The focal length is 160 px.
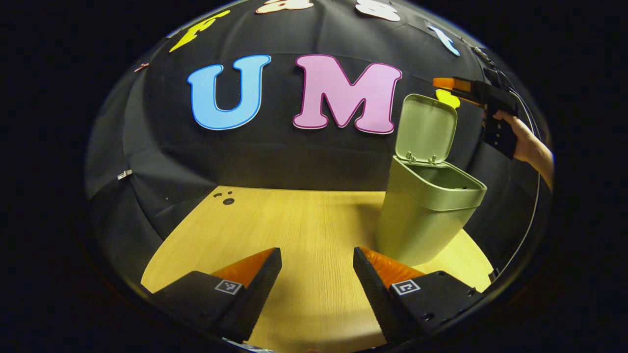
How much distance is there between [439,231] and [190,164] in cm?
93.2

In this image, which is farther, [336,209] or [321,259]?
[336,209]

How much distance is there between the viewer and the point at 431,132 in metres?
0.31

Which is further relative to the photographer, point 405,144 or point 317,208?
point 317,208

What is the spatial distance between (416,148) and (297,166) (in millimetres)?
422

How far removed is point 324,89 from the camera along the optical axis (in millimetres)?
399

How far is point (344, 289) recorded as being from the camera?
0.28 metres

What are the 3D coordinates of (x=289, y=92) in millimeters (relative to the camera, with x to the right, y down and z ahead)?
(-75, -308, 408)

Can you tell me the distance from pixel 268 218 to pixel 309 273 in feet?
0.92

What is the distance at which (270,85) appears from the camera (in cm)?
38.7

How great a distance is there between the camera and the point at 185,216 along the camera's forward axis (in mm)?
530

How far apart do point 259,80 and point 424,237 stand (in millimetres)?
642

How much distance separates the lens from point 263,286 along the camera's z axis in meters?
0.09

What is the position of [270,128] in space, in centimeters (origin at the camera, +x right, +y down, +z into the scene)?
(-14.8, -20.2, 49.0)

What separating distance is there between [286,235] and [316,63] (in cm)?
61.6

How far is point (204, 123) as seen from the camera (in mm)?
439

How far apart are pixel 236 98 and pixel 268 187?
1.436ft

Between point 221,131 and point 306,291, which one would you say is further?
point 221,131

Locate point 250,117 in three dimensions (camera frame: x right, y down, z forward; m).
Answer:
(-0.208, -0.238, 0.452)

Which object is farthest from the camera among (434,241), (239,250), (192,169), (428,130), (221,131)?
(192,169)

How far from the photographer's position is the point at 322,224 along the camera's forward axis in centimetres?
51.7

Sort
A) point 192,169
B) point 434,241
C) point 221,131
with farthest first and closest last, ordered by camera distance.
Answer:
point 192,169, point 221,131, point 434,241

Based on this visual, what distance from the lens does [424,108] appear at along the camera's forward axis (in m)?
0.28
